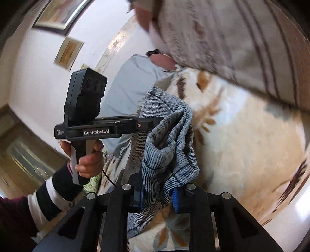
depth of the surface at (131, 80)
646 mm
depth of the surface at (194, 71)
372 mm
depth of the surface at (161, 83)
578 mm
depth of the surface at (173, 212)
155 mm
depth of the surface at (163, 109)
129 mm
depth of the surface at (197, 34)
196 mm
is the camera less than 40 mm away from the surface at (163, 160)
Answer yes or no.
No
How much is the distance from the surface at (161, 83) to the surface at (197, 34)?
389 mm
